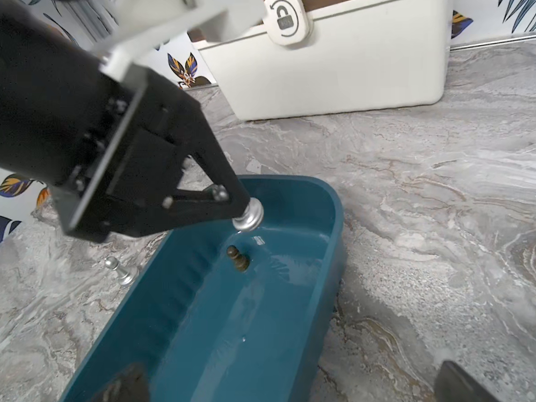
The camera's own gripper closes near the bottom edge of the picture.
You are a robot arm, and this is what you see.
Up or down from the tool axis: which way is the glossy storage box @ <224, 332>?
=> down
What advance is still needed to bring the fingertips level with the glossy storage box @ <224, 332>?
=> 134 mm
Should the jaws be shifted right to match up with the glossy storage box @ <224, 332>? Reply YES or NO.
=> NO
